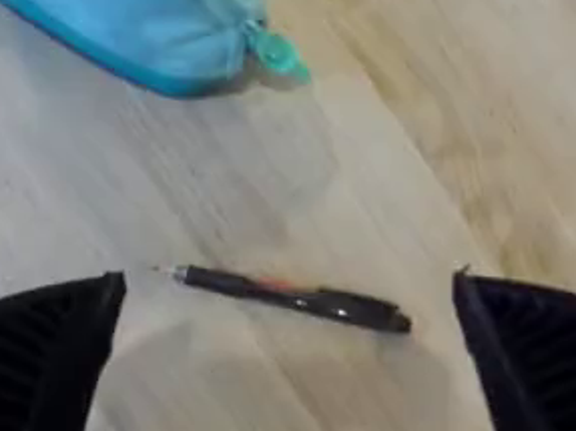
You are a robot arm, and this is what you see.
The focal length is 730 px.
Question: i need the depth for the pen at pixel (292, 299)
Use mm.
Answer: about 402 millimetres

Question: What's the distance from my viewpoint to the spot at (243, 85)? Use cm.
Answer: about 41.7 centimetres

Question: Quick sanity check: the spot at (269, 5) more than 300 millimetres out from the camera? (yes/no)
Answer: yes

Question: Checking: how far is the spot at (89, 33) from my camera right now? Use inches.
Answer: about 14.6 inches

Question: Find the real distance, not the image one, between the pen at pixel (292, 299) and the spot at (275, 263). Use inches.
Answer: about 0.9 inches

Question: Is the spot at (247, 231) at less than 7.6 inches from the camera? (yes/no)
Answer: no

